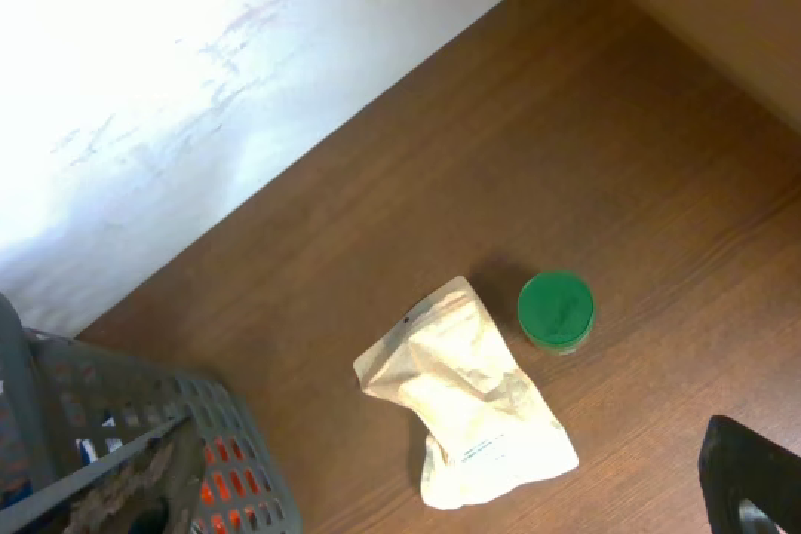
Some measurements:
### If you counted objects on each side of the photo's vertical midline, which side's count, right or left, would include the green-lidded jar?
Right.

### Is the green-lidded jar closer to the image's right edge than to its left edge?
Yes.

